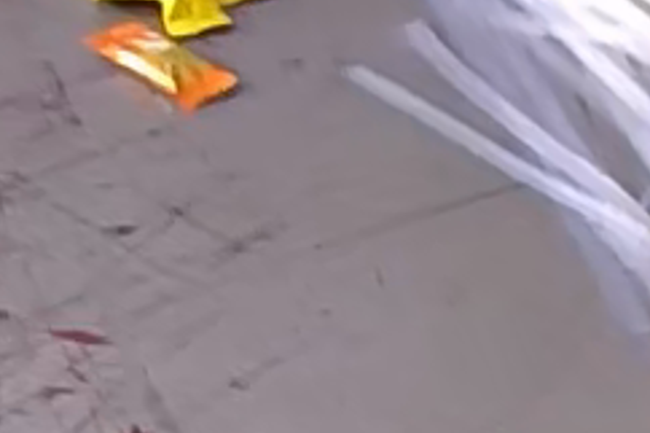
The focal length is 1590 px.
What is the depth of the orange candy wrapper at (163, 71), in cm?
58.4
